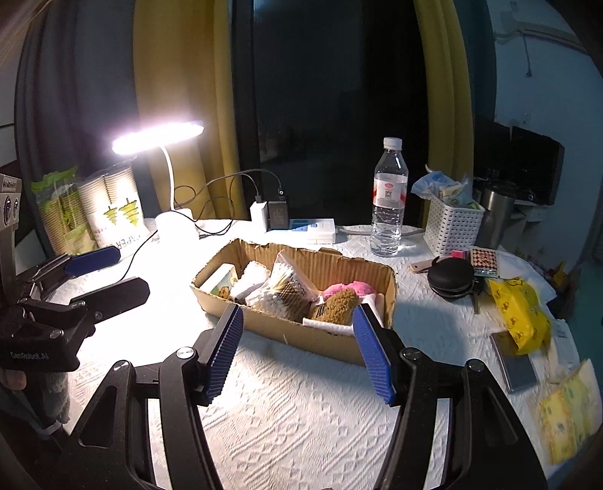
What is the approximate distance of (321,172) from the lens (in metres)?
0.908

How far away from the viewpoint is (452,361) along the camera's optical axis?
0.226 meters

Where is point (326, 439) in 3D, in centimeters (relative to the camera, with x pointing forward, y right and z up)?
(17.1, 2.5, -19.4)

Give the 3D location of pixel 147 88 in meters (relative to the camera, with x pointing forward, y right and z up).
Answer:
(0.413, -0.409, 0.421)

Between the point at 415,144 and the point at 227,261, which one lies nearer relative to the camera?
the point at 227,261

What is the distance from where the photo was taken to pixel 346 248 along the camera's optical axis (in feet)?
1.539

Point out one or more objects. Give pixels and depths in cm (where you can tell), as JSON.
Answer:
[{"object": "phone", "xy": [514, 362]}, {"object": "white towel", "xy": [338, 329], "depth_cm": 21.4}, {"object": "tissue pack", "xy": [519, 314]}, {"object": "black case", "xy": [450, 279], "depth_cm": 30.7}, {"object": "cardboard box", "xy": [320, 341], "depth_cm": 23.5}, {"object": "cotton swab bag", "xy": [280, 292], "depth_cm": 27.5}]

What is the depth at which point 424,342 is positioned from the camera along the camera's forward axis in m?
0.262

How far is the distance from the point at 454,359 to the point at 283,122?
2.851ft

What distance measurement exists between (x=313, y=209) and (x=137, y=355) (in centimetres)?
86.0

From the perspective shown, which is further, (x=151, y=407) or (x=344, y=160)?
(x=344, y=160)

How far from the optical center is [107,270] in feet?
1.312

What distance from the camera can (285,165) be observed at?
34.54 inches

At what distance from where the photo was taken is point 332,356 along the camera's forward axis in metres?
0.253

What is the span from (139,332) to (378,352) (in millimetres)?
357

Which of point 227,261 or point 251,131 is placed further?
point 251,131

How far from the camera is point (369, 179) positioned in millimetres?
929

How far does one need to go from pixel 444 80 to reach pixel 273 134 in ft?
2.415
